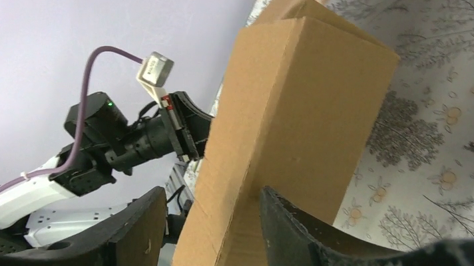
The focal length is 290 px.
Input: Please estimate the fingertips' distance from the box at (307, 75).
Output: Right now, the box is 7.6 cm from the gripper tips.
